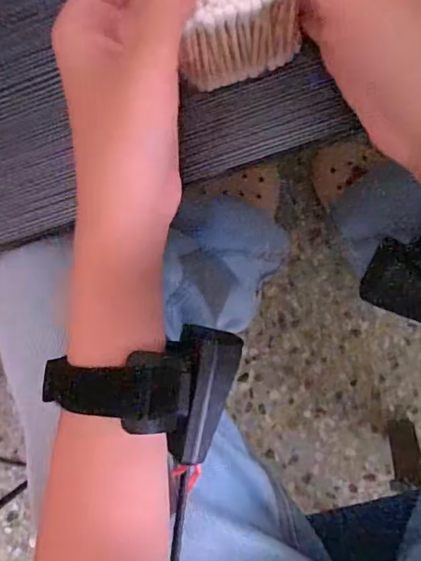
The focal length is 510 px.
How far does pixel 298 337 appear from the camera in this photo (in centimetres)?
74.0

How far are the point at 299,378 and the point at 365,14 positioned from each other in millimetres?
612

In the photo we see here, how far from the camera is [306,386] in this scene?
73.8cm

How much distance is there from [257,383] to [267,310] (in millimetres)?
107

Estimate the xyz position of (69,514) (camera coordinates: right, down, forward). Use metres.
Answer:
(-0.065, 0.108, 0.243)

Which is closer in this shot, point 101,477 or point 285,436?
point 101,477

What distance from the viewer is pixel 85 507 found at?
244mm

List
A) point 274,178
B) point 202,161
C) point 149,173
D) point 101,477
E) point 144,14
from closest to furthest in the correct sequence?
1. point 144,14
2. point 149,173
3. point 101,477
4. point 202,161
5. point 274,178

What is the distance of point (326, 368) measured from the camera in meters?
0.735

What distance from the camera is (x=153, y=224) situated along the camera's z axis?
0.724 feet

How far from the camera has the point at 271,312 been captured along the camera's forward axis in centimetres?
74.7

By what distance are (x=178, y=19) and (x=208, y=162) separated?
10.5cm

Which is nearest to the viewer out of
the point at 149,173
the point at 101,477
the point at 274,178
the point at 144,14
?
the point at 144,14

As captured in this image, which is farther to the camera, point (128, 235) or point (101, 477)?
point (101, 477)

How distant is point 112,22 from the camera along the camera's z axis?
0.193 meters

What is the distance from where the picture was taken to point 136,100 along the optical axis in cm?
19.1

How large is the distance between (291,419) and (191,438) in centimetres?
49.8

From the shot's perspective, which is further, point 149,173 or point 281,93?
point 281,93

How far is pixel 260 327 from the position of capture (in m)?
0.749

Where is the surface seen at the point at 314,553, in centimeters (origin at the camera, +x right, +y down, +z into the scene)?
(7.2, 18.9, 36.8)

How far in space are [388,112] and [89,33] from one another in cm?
12.0

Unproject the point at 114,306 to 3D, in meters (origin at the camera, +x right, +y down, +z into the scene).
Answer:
(-0.042, 0.011, 0.224)
